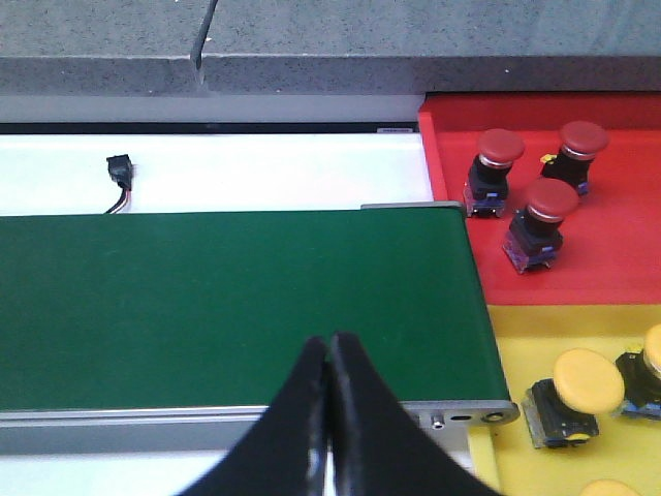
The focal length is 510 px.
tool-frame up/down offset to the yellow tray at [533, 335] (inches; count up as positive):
-5
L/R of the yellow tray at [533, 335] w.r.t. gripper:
right
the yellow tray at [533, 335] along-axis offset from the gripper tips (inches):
9
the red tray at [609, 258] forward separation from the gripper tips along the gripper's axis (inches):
12
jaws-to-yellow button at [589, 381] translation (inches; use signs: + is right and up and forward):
(6, -4, 6)
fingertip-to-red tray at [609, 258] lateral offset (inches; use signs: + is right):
9
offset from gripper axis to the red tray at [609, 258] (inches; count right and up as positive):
(9, -4)
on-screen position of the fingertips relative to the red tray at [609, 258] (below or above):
below
